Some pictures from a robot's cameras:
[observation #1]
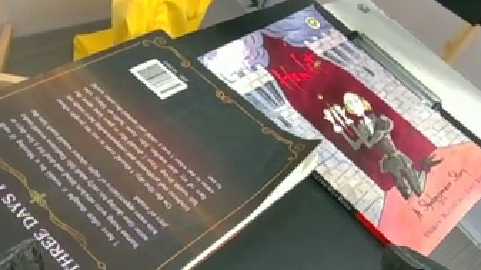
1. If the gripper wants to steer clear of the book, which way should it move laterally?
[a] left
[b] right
b
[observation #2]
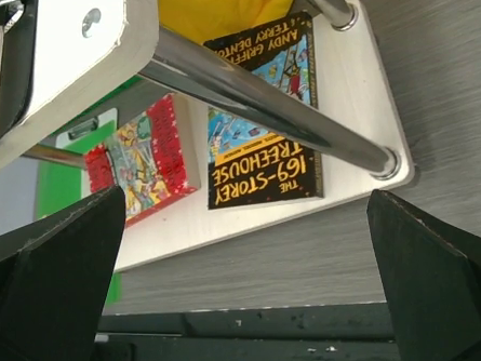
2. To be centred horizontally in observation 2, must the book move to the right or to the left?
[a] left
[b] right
b
